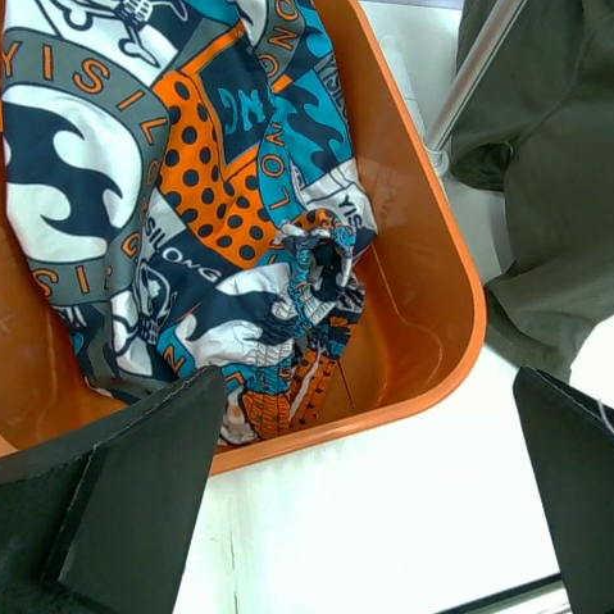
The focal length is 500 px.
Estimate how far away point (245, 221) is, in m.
0.403
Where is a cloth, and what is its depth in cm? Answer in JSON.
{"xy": [190, 215], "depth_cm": 36.8}
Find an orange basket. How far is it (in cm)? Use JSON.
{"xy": [415, 345], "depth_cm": 38.7}
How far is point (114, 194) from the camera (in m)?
0.300
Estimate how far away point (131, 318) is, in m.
0.314
